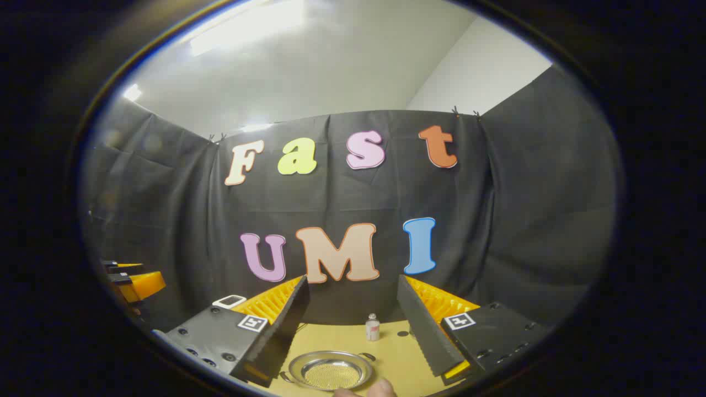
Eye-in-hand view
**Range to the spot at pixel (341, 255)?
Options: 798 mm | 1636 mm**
798 mm

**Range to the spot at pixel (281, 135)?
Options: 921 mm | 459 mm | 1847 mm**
921 mm

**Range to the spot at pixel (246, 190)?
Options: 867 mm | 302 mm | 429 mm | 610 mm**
867 mm

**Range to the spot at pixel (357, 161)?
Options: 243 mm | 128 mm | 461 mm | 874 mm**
874 mm

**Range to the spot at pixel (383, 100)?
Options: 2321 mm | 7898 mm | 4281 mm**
2321 mm

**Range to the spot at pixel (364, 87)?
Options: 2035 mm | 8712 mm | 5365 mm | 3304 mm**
2035 mm

